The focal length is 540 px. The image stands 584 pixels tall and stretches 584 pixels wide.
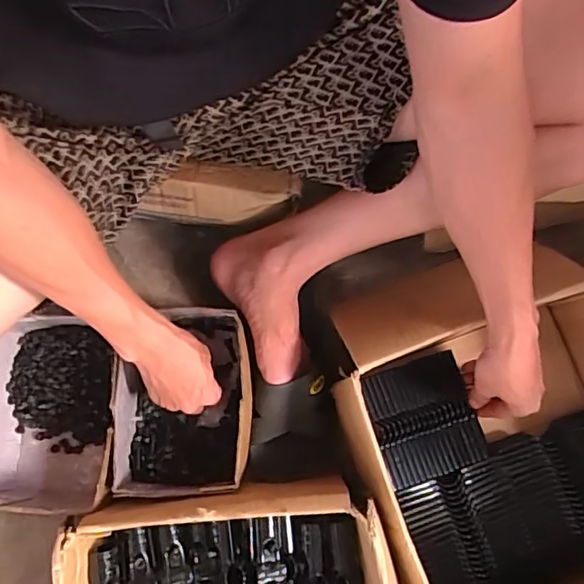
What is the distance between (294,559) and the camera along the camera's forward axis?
0.571 meters

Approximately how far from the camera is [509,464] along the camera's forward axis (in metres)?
0.645

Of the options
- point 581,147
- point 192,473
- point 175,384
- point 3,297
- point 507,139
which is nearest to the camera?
point 507,139

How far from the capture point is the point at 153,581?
0.573 metres

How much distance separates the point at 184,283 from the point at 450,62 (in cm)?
44.6

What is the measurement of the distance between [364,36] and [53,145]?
28.4 cm

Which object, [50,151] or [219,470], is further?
[219,470]

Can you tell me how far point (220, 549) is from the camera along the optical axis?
22.32 inches

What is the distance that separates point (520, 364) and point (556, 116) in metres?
0.229

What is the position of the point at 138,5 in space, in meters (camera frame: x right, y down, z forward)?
(-0.099, -0.185, 0.348)

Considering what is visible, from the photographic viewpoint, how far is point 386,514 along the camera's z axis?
1.742 ft

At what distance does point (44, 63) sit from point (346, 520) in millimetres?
513

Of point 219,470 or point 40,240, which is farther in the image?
point 219,470

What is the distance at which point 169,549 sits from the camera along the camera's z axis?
0.582 meters

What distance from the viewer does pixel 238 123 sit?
0.519m

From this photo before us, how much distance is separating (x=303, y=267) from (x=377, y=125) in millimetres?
175

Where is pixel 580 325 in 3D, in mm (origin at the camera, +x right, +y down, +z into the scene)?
(338, 39, 630)

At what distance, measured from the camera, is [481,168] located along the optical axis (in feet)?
1.333

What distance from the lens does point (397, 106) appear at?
46.5cm

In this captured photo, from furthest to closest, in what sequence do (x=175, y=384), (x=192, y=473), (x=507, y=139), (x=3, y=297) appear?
(x=192, y=473)
(x=175, y=384)
(x=3, y=297)
(x=507, y=139)

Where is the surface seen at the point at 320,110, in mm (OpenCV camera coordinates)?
(27, -167, 497)

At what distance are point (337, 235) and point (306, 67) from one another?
0.170 m

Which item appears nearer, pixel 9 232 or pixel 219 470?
pixel 9 232
